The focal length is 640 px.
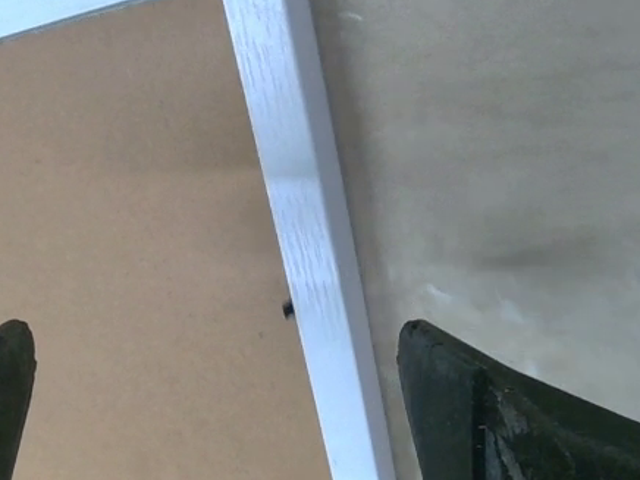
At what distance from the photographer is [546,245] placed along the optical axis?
16.1 cm

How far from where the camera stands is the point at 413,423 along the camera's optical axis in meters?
0.14

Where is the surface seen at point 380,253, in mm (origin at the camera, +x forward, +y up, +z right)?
(175, -4, 16)

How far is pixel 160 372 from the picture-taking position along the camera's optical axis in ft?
0.69

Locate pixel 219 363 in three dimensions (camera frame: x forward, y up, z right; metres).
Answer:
(0.200, -0.039, -0.032)

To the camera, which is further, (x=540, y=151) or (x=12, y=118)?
(x=12, y=118)

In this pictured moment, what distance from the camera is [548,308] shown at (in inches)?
6.57

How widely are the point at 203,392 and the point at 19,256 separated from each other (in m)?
0.08

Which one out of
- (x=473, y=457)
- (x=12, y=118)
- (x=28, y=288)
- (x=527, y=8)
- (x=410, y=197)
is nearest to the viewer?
(x=473, y=457)

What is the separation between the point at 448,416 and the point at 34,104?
15.3cm

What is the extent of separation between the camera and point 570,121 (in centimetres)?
14.8

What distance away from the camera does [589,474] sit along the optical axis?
0.08 m

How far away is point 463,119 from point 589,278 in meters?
0.05

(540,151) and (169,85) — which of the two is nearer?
(540,151)

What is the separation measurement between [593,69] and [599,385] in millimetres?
79

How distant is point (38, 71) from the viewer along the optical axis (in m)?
0.19

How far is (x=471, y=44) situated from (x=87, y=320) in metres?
0.15

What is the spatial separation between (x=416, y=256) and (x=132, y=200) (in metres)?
0.09

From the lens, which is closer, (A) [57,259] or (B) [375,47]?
(B) [375,47]

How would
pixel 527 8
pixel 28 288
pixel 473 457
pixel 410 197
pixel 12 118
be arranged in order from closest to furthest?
pixel 473 457, pixel 527 8, pixel 410 197, pixel 12 118, pixel 28 288

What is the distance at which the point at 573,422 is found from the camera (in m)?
0.09

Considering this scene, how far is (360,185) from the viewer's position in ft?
0.55

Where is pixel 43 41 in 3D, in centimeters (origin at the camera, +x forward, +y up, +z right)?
(18.2, 5.9, -8.2)
